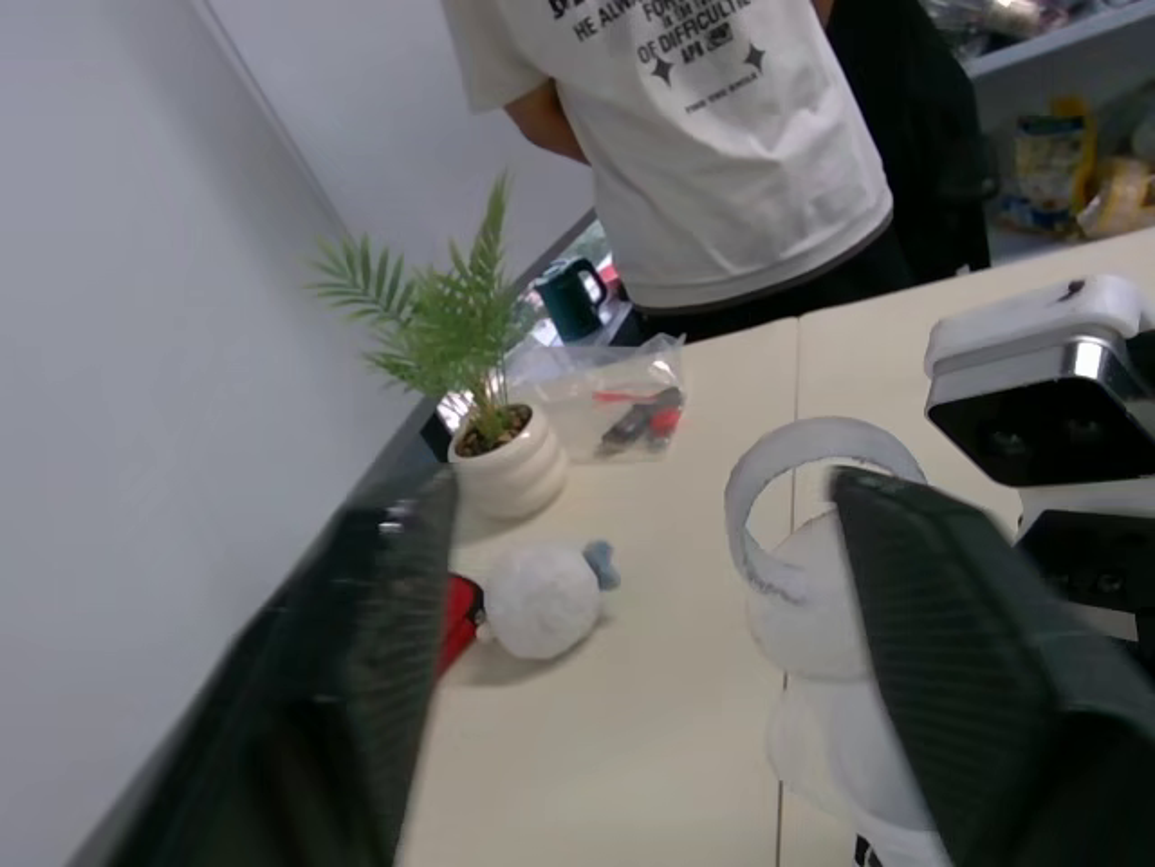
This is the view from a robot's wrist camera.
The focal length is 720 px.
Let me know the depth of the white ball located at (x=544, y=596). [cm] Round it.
That's 46cm.
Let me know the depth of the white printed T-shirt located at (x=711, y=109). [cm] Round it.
That's 83cm.
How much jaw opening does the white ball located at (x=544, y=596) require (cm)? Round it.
Probably around 8cm.
